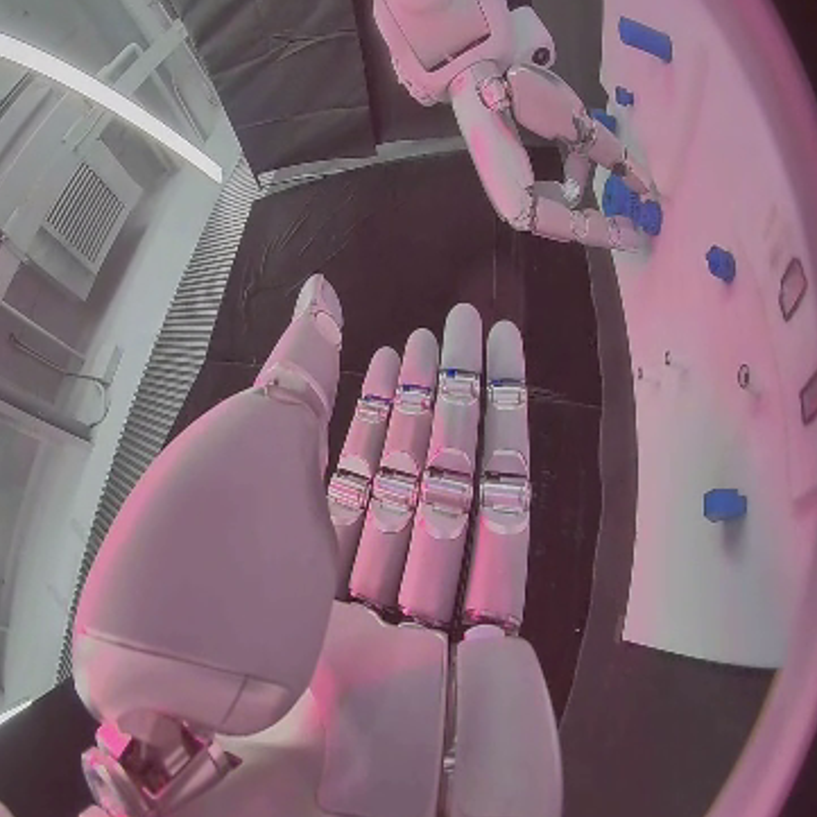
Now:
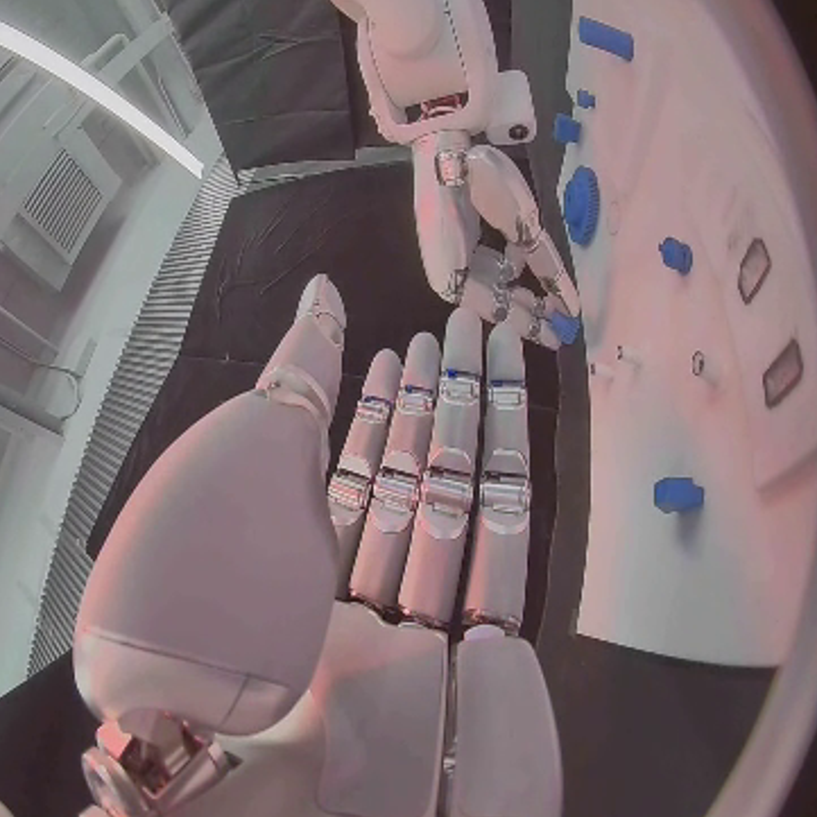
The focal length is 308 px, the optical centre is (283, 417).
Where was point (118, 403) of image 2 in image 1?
[147, 410]
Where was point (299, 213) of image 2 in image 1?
[322, 213]
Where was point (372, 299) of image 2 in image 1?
[399, 298]
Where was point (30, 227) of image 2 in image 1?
[54, 239]
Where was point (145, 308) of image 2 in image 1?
[171, 315]
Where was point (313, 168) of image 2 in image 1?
[334, 167]
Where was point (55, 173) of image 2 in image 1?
[76, 185]
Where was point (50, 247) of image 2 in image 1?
[74, 258]
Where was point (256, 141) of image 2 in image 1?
[276, 143]
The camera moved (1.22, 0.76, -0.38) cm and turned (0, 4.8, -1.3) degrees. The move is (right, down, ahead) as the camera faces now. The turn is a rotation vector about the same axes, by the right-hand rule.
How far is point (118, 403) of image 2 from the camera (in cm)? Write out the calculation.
In image 1: (147, 410)
Lens distortion: too large to triangulate
Depth by eye ~ 143.5 cm
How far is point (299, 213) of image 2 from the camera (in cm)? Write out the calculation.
In image 1: (322, 213)
Lens distortion: too large to triangulate
Depth by eye ~ 113.3 cm
